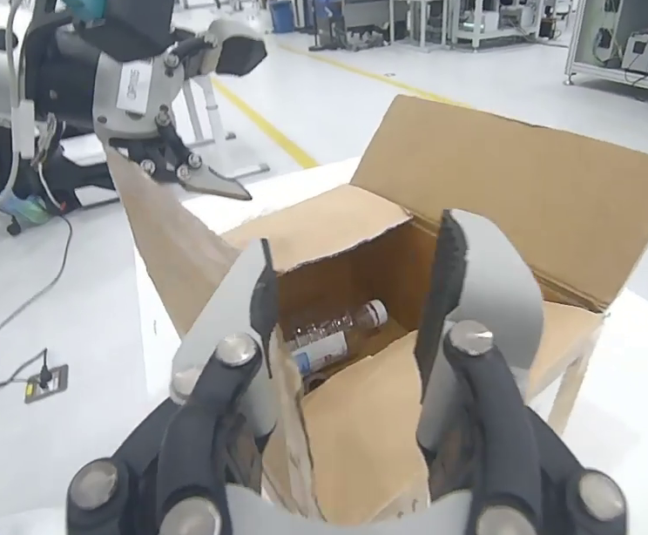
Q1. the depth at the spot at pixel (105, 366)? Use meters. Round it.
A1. Approx. 1.36 meters

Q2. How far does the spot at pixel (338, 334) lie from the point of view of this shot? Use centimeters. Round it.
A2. Approx. 44 centimeters

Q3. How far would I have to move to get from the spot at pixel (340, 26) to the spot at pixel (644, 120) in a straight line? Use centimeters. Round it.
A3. Approx. 407 centimeters

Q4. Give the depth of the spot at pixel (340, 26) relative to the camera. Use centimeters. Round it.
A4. Approx. 536 centimeters

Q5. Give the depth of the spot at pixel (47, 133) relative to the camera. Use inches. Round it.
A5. Approx. 11 inches

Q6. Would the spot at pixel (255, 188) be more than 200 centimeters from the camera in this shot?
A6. No

